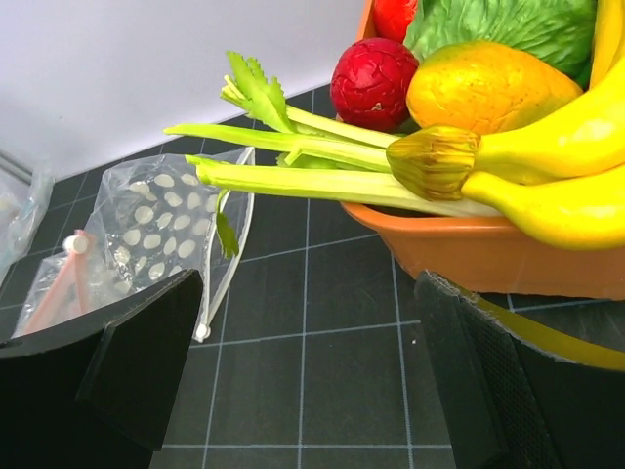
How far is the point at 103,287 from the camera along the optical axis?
0.577 meters

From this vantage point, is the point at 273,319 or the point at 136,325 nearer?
the point at 136,325

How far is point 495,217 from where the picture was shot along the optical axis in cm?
21.6

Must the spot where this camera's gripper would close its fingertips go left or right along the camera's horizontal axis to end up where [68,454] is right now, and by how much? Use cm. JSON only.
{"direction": "left", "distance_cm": 4.6}

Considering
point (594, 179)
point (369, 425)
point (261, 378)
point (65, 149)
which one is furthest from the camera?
point (65, 149)

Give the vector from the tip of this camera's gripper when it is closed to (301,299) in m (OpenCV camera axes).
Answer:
(-0.012, 0.057, 0.292)

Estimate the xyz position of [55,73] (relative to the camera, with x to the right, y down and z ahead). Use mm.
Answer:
(-440, -273, 644)

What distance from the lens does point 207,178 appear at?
0.861 ft

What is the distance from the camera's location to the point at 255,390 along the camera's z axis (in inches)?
16.06

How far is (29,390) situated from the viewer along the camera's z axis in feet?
0.200

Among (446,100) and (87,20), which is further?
(87,20)

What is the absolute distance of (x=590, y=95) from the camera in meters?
0.165

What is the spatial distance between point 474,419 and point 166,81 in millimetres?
697

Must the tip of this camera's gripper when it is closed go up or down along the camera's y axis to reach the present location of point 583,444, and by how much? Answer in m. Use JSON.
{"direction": "down", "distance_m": 0.016}

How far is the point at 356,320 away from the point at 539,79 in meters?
0.271

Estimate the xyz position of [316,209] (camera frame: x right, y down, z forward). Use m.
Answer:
(0.004, -0.032, 0.498)

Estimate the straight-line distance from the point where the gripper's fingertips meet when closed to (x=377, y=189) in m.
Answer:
0.107

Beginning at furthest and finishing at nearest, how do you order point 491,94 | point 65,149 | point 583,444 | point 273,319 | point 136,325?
1. point 65,149
2. point 273,319
3. point 491,94
4. point 136,325
5. point 583,444

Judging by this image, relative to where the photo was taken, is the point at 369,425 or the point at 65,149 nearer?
the point at 369,425

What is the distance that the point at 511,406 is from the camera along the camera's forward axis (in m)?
0.079

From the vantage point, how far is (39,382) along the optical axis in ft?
0.206

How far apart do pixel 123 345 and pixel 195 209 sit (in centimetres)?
52.3

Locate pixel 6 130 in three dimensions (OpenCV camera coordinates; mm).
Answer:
(-619, -209, 762)

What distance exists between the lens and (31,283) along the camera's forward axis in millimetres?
680

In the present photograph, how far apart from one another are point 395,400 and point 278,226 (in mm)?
260

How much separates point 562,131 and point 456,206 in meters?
0.072

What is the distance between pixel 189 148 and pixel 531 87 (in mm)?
598
